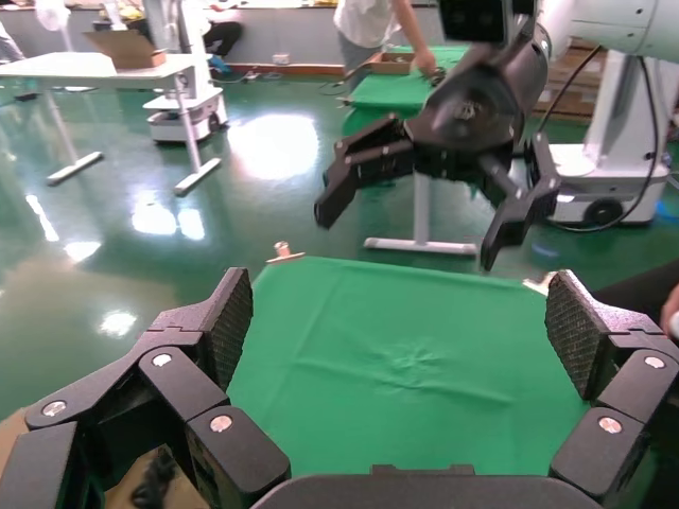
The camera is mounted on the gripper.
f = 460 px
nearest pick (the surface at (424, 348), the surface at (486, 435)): surface at (486, 435)
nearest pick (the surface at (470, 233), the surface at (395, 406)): surface at (395, 406)
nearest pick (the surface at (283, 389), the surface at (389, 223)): surface at (283, 389)
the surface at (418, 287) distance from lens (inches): 34.2
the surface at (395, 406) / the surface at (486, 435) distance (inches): 5.1
